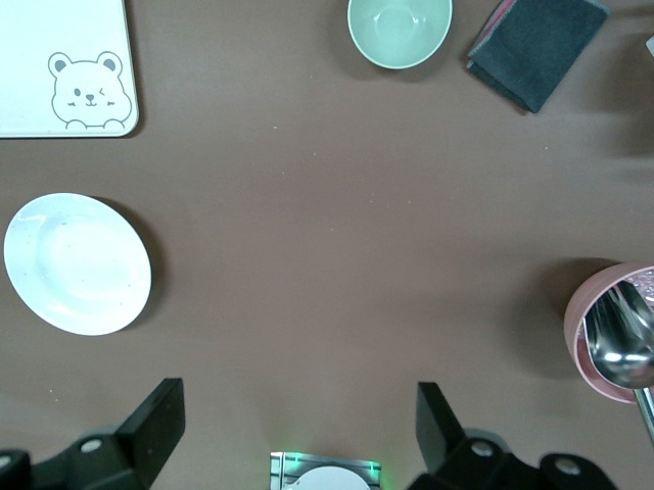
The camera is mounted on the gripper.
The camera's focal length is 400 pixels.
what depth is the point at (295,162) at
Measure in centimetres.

56.1 cm

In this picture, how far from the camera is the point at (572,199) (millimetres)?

551 mm

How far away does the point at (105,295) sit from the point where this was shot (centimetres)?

62.9 cm

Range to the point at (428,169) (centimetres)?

55.2 cm

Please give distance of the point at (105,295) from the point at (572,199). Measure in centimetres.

71.8 cm

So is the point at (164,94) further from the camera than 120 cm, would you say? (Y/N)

N

